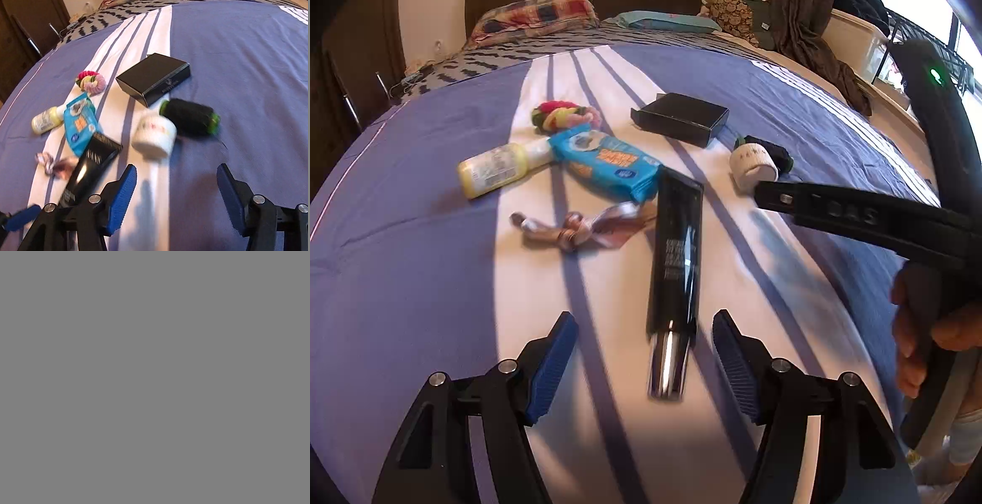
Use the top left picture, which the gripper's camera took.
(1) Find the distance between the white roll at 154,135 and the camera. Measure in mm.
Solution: Around 124 millimetres.
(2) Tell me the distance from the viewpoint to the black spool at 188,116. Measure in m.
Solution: Roughly 0.136 metres from the viewpoint.
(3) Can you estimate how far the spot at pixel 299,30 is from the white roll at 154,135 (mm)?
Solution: Somewhere around 468 millimetres.
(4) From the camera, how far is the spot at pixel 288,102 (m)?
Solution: Close to 0.132 metres.
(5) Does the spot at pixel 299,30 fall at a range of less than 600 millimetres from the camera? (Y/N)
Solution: Y
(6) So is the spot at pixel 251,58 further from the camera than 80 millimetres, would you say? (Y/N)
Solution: Y
